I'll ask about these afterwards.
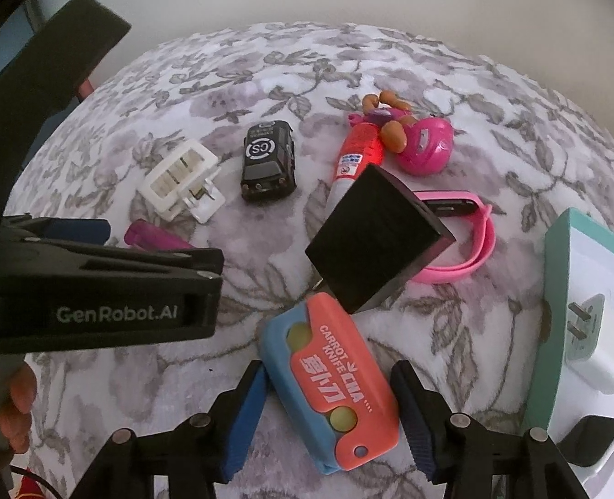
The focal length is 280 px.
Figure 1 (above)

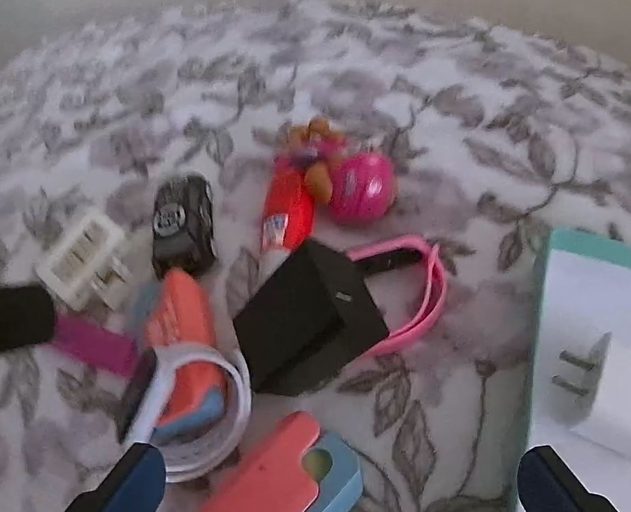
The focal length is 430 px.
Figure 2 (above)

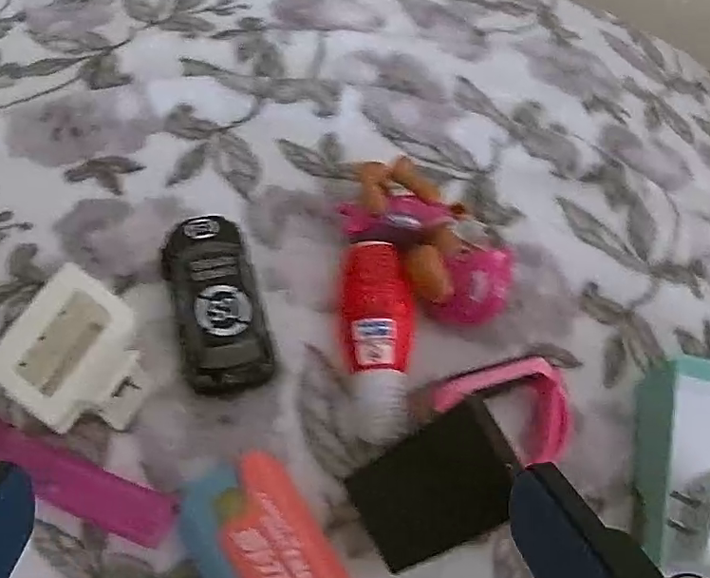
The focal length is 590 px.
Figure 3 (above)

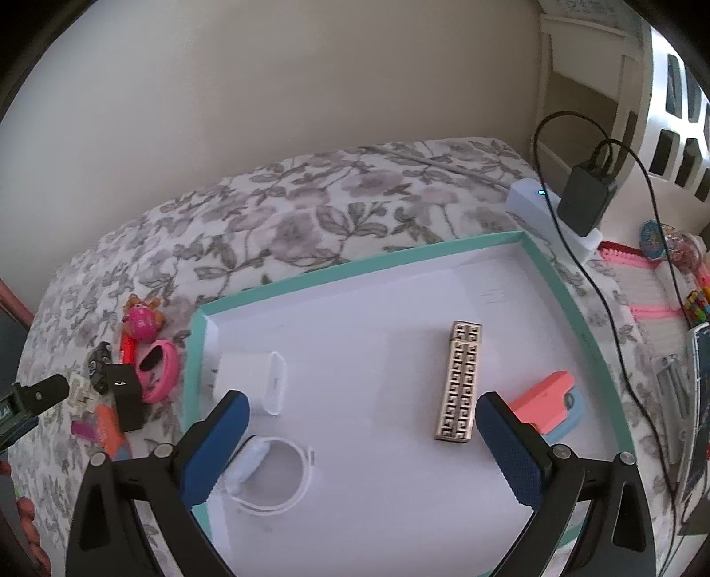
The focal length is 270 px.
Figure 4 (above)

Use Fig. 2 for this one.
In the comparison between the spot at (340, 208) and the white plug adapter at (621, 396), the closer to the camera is the white plug adapter at (621, 396).
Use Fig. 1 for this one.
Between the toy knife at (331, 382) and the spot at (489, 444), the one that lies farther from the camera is the toy knife at (331, 382).
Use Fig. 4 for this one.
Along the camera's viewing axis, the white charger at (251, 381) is 6.3 inches out.
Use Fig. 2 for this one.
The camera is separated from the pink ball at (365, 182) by 7.7 inches.
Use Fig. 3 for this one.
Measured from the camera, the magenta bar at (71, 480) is 6.7 inches away.
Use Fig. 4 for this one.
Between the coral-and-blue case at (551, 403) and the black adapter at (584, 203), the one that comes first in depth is the coral-and-blue case.
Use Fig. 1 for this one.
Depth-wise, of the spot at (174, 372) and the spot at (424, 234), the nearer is the spot at (424, 234).
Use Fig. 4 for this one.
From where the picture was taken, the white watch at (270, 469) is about 6.0 inches away.
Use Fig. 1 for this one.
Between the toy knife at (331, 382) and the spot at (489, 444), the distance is 2.3 inches.
